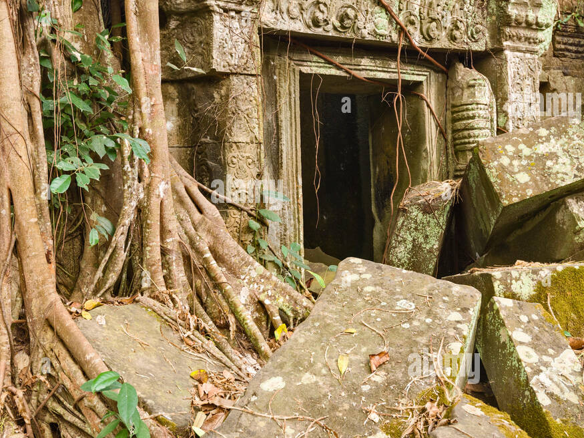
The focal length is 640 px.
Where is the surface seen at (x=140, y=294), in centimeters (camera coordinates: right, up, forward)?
(-70, -35, 289)

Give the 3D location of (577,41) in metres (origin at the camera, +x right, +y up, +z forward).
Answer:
(2.90, 1.81, 6.75)

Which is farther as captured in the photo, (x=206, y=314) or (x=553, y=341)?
(x=206, y=314)

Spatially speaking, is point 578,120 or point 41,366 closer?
point 41,366

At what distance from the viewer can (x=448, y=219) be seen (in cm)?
457

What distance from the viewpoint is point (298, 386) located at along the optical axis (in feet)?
6.95

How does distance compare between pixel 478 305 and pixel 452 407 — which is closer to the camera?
pixel 452 407

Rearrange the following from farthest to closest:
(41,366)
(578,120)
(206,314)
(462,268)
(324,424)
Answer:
(462,268)
(578,120)
(206,314)
(41,366)
(324,424)

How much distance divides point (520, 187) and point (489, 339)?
1513mm

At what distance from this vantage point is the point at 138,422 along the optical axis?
2.00m

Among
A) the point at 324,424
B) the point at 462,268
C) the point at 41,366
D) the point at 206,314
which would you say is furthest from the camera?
the point at 462,268

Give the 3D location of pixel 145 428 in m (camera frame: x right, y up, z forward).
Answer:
(-0.47, -0.67, 2.01)

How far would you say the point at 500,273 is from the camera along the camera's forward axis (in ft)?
10.5

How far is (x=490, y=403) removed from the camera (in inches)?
102

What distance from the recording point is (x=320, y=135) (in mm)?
7455

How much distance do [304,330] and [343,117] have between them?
5.34 m

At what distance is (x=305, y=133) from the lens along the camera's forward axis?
7.48 m

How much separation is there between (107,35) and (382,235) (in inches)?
114

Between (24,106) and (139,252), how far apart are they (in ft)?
2.70

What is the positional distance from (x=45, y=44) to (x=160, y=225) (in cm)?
99

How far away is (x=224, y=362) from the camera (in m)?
2.70

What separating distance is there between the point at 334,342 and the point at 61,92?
1718 millimetres

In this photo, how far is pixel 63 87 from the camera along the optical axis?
2.94 m
